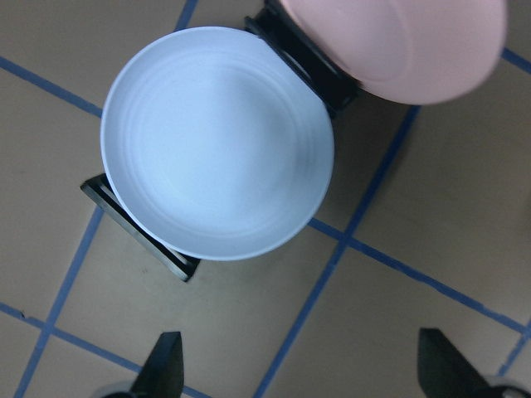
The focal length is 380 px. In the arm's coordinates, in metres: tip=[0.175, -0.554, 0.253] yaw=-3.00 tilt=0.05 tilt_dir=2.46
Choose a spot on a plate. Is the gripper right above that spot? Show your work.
Plate: at (218, 138)
Where the gripper would land: (275, 231)
Gap right in the picture ≈ -0.050 m
Gap up in the picture ≈ 0.086 m
Picture right, in the arm's axes = (cos(yaw), sin(yaw)) = (cos(-3.00), sin(-3.00)) = (-0.990, -0.141)
Picture up, in the arm's axes = (-sin(yaw), cos(yaw)) = (0.141, -0.990)
Move = gap right × picture right + gap up × picture up = -0.050 × (-0.990, -0.141) + 0.086 × (0.141, -0.990) = (0.062, -0.078) m
Target = tip + move = (0.175, -0.554) + (0.062, -0.078) = (0.237, -0.632) m
Distance to move = √(0.062² + (-0.078)²) = 0.100 m
Lined up (within 0.02 m)? 0.100 ≥ 0.02, so no
